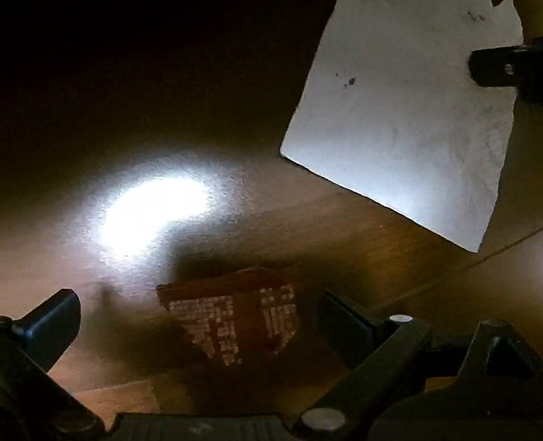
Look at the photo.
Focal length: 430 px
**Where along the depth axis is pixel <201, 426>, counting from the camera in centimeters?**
6

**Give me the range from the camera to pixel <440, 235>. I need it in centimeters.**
21

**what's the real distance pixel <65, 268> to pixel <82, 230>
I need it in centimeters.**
2

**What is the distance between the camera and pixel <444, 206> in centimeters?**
21

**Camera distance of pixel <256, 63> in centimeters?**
20

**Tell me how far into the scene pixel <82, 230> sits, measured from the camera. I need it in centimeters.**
18

